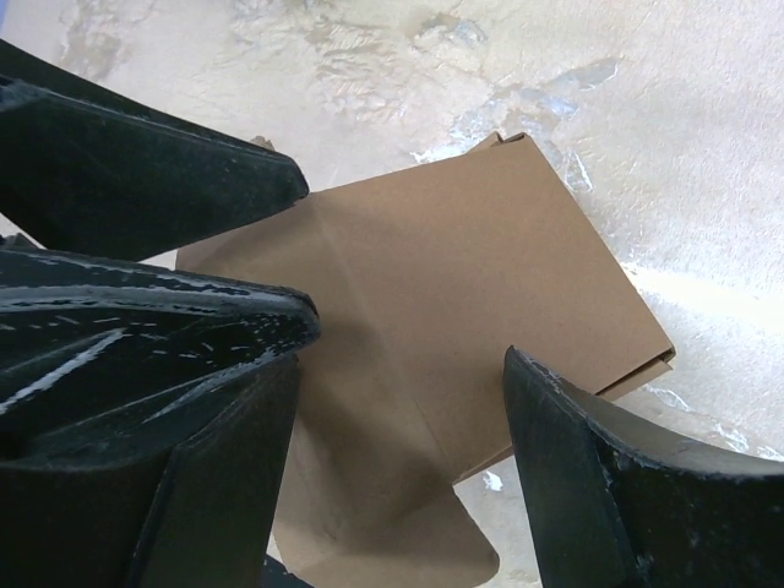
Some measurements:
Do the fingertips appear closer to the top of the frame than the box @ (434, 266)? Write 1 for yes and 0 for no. 0
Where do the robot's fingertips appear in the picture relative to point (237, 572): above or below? above
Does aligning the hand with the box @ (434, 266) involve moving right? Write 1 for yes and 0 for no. 1
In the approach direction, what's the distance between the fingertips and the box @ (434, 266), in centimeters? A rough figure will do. 3
